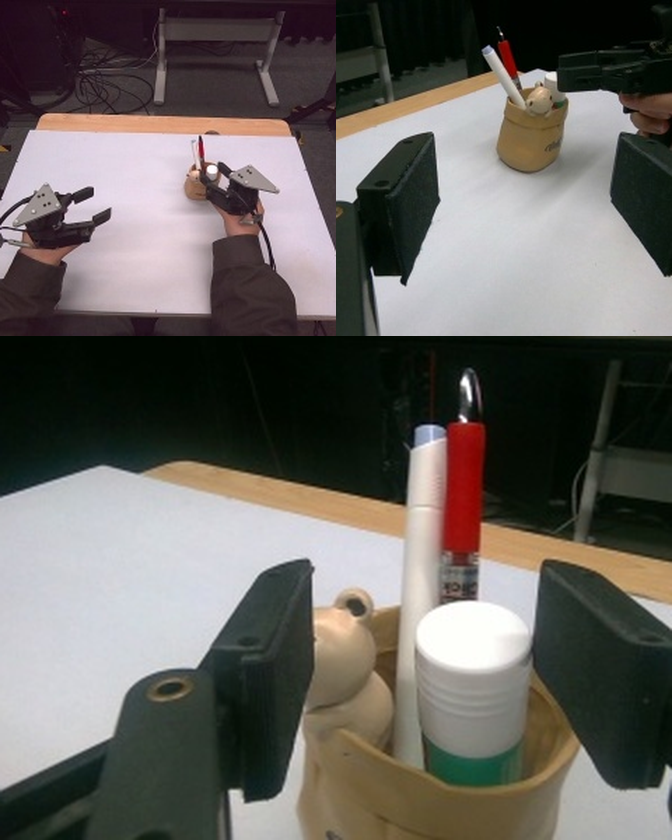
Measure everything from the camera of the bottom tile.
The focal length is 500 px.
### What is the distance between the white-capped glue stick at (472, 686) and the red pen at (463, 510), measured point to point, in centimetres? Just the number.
6.7

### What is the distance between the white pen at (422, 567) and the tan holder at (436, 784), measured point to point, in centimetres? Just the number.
6.6

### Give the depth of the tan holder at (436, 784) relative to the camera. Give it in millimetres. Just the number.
109

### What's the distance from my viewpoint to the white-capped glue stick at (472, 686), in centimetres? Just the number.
9.0

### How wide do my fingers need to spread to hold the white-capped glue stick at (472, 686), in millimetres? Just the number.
21

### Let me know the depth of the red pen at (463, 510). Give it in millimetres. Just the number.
145

